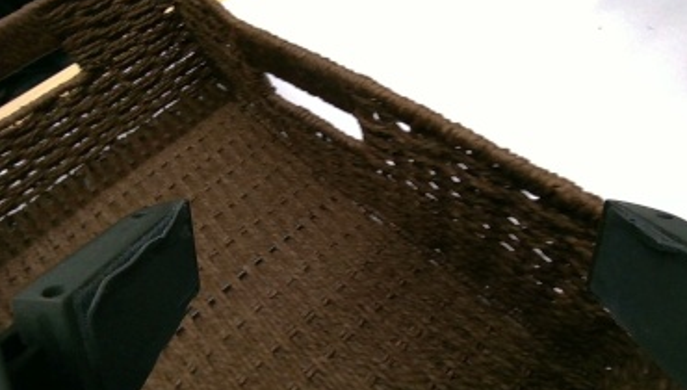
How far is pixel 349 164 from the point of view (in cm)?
23.5

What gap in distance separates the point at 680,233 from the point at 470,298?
0.160 meters

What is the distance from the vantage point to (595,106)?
0.282 meters

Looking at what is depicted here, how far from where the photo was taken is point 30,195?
12.91 inches

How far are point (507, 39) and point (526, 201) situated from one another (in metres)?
0.251

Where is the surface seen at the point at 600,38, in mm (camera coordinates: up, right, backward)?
(127, 209, -319)

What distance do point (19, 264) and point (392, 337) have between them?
10.82 inches

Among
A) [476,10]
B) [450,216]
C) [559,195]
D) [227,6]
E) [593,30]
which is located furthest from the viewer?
[227,6]

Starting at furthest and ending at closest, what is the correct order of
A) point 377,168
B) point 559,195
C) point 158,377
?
point 158,377, point 377,168, point 559,195

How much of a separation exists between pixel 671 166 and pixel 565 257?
0.169 m

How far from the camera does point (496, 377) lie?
197 millimetres

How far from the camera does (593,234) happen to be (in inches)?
4.88

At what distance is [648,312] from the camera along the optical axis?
2.87 inches

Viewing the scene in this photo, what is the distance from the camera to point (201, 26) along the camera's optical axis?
11.22 inches

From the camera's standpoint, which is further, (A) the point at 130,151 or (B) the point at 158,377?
(A) the point at 130,151

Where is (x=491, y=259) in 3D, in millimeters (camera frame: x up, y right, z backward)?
(-30, 70, -187)

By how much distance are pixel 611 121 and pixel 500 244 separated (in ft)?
0.566

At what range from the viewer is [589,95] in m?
0.288

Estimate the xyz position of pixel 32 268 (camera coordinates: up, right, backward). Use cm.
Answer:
(-5.3, -22.2, -29.5)

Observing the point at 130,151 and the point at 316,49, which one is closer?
the point at 130,151

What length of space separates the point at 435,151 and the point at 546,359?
5.02 inches

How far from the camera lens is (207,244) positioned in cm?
27.7

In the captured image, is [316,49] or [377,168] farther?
[316,49]
